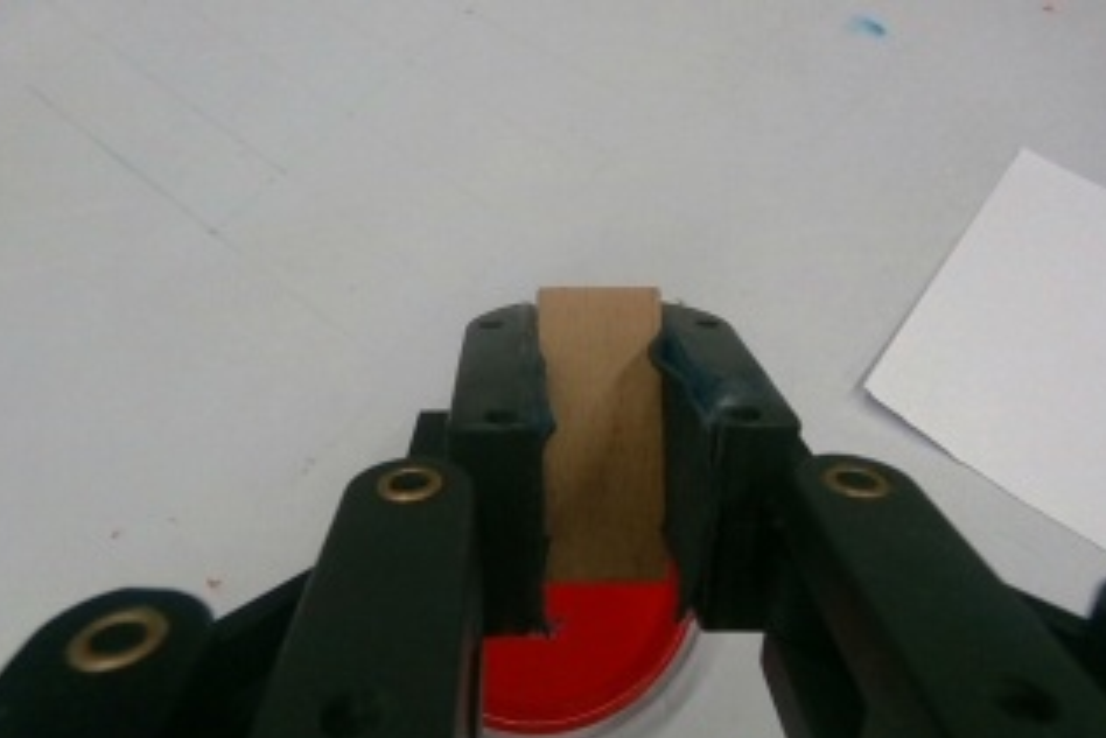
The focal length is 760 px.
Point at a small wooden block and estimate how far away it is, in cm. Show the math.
Pixel: (596, 323)
Opposite edges: (599, 287), (607, 577)
Size in pixels = √((607 - 599)² + (577 - 287)²) = 290 px
True size ≈ 3.8 cm
Depth = focal length · true size / size in pixels = 760 · 3.8 / 290 = 10.0 cm
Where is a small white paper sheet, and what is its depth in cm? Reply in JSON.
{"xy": [1086, 362], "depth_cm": 20.5}
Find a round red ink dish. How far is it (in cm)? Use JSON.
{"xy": [572, 680], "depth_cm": 16.9}
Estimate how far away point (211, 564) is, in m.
0.198
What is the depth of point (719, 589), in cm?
8.6
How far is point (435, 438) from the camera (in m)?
0.093
